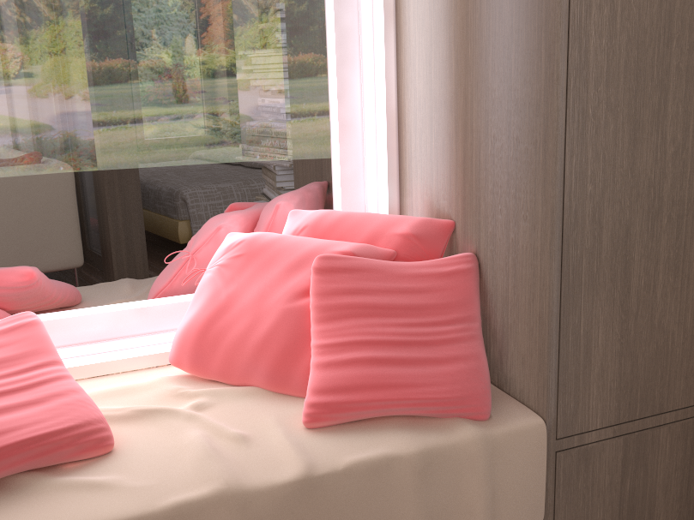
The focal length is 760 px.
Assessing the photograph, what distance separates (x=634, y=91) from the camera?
130 cm

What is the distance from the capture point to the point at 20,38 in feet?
5.18

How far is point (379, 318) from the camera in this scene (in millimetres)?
1432

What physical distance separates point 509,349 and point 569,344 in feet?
0.45

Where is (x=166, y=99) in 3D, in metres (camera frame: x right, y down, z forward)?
(-0.40, -0.36, 1.71)

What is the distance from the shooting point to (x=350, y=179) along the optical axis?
1892 millimetres

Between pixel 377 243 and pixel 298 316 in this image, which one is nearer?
pixel 298 316

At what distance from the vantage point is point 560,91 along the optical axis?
1242 millimetres

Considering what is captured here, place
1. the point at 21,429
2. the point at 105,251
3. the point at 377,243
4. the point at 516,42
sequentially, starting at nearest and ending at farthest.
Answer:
the point at 21,429
the point at 516,42
the point at 377,243
the point at 105,251

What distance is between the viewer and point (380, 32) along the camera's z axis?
1.76 metres

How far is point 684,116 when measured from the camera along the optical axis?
4.43 ft

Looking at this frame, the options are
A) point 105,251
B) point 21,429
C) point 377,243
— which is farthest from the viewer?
point 105,251

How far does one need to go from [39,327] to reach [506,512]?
3.07 feet

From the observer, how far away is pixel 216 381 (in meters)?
1.57

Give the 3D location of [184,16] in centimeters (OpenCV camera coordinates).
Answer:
(-36, -54, 169)

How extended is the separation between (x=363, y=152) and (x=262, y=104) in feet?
0.90

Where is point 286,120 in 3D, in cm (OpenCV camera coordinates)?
(-15, -33, 182)

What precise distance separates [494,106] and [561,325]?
421 mm

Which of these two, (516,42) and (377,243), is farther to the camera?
(377,243)

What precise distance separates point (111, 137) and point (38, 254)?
0.99 ft

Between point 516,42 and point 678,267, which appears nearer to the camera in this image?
point 516,42

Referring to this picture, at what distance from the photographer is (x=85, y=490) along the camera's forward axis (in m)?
1.18

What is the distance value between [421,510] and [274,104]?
99 cm
